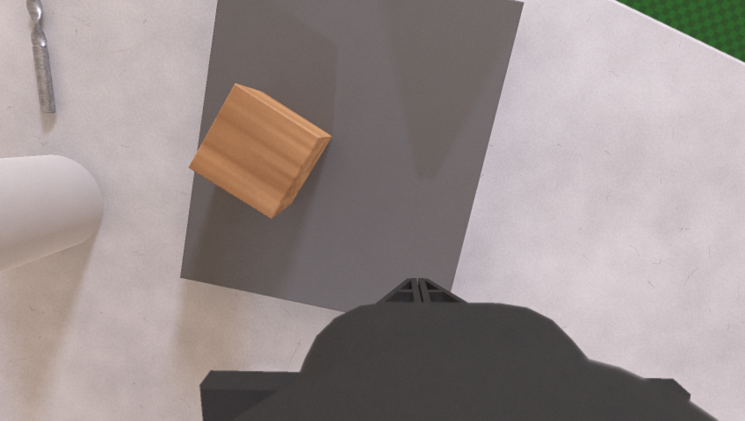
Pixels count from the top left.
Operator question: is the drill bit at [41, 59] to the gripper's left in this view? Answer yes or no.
yes
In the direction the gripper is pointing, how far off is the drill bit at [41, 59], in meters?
0.059 m
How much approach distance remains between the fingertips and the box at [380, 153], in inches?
1.6 in
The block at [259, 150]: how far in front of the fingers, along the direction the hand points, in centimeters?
0.7 cm
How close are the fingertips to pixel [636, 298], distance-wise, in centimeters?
13.3 cm
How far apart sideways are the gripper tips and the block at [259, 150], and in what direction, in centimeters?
left 5.5 cm
